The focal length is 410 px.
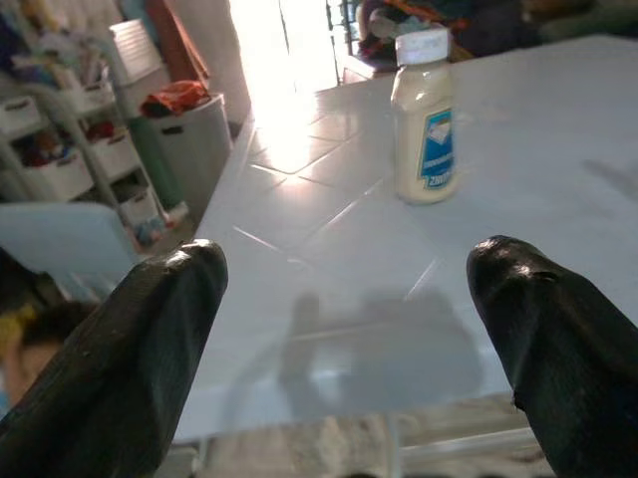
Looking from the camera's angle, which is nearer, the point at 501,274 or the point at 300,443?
the point at 501,274

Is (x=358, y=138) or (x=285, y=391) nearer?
(x=285, y=391)

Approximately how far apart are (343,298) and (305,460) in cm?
79.8

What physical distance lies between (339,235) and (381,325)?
119mm

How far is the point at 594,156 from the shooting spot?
40.5cm

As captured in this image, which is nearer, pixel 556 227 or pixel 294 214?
pixel 556 227

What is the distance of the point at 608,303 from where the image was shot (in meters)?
0.07

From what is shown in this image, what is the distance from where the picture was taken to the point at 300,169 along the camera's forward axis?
0.52 meters

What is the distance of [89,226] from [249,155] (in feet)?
1.44

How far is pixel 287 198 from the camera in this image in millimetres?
451

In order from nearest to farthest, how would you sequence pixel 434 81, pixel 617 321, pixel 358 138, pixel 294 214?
pixel 617 321 → pixel 434 81 → pixel 294 214 → pixel 358 138

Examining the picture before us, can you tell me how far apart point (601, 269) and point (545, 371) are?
241 millimetres

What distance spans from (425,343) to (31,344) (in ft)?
2.96

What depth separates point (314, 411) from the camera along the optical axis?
237 mm

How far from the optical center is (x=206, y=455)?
97.8cm

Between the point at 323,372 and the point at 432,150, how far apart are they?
198mm

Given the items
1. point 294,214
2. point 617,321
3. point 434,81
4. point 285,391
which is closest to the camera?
point 617,321

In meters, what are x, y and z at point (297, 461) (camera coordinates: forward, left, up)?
(0.935, 0.061, -0.515)

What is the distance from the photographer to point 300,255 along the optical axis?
34.9 centimetres

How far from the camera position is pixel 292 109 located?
796mm

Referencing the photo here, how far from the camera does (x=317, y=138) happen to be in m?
0.61

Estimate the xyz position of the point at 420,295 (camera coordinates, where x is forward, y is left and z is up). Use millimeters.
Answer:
(280, -66, -39)

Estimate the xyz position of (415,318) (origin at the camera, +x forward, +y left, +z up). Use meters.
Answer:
(0.263, -0.059, -0.051)
